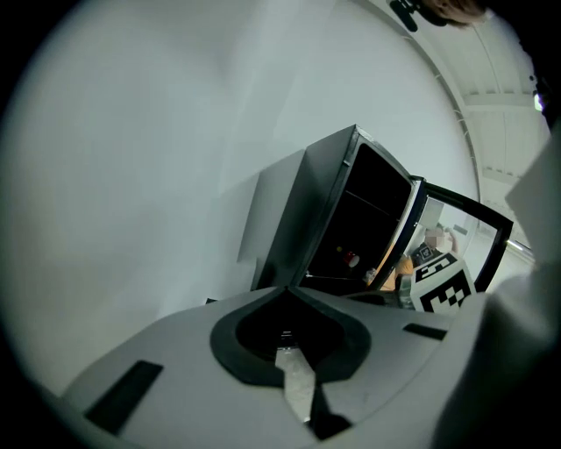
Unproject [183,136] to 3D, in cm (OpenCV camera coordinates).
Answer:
(-38.4, -33.6, 38.6)

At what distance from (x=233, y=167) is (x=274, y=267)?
18.79 inches

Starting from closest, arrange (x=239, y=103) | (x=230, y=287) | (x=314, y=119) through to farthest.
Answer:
(x=239, y=103) → (x=314, y=119) → (x=230, y=287)

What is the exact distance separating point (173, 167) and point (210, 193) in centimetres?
18.8

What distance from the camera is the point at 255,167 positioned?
20.94 inches

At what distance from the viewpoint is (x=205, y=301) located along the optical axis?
2.202 feet

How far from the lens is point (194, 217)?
20.09 inches

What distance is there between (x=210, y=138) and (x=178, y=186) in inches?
9.04

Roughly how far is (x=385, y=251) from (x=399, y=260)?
0.069 metres

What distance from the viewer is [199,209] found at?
1.661 ft

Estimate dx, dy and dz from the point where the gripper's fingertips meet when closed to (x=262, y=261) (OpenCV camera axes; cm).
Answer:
(-13.3, 18.3, 67.2)

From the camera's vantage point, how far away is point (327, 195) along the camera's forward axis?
0.340 m

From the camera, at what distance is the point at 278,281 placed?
513mm

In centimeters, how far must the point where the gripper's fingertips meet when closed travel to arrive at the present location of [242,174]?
52.2

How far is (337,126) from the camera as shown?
0.569m

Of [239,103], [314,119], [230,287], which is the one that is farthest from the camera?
[230,287]

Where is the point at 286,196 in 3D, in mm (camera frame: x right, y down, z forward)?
(16, -133, 661)

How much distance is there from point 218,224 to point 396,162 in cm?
73.4

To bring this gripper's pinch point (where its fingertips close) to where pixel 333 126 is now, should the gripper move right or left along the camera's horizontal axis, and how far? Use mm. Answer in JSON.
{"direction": "right", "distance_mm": 250}

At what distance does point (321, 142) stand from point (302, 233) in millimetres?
352

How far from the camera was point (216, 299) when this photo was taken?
0.709 meters

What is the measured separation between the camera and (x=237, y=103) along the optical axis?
39.9 centimetres

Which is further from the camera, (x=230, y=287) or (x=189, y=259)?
(x=230, y=287)

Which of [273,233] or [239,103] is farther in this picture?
[273,233]

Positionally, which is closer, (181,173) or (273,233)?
(181,173)

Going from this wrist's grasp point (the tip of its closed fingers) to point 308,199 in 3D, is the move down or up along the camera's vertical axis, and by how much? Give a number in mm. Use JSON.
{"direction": "up", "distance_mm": 134}

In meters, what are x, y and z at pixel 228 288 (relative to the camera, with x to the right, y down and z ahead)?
(-0.321, 0.382, 0.699)
